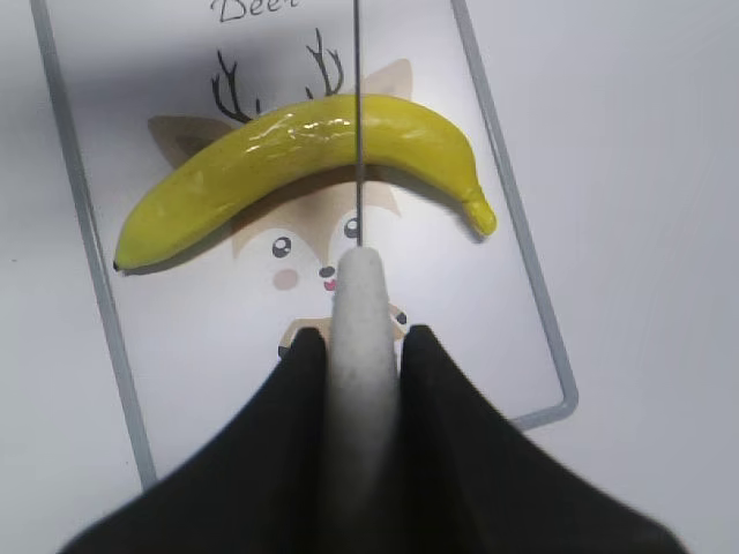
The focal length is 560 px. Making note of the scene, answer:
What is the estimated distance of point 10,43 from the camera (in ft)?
0.968

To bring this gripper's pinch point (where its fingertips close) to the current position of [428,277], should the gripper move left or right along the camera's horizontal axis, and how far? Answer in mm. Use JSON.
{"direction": "right", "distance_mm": 31}

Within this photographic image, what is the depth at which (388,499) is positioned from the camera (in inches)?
3.35

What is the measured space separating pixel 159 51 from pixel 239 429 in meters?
0.266

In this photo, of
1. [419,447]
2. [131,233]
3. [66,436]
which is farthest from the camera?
[66,436]

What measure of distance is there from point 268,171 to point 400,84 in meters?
0.089

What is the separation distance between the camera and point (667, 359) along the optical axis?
0.297 m

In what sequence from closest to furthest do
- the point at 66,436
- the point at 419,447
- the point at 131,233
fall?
1. the point at 419,447
2. the point at 131,233
3. the point at 66,436

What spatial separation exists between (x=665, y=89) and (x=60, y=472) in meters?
0.368

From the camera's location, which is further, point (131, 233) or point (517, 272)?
point (517, 272)

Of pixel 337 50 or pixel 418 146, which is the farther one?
pixel 337 50

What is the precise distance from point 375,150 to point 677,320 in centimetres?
18.1

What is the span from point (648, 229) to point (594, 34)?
0.108 metres

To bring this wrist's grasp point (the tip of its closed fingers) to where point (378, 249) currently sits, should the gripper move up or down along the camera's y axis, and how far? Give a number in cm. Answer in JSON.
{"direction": "up", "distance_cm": 2.8}

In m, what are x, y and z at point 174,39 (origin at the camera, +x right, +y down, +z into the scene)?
(-0.102, -0.111, 0.295)

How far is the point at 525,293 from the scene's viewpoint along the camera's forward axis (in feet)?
0.956

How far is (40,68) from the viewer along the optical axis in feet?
0.966

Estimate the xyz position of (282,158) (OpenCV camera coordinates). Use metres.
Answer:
(-0.040, -0.044, 0.256)

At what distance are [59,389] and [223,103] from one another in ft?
0.543

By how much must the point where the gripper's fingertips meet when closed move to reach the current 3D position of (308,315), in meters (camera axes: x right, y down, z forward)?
(-0.030, 0.005, 0.165)

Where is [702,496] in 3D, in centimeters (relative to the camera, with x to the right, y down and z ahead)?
(17.0, 12.4, 29.3)

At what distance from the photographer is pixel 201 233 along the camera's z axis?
268 mm

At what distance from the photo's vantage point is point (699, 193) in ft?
0.993

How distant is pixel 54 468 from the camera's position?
28.3 cm

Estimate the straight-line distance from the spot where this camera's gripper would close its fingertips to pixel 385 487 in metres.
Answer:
0.036

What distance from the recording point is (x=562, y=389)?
0.289 meters

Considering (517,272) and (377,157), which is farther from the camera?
(517,272)
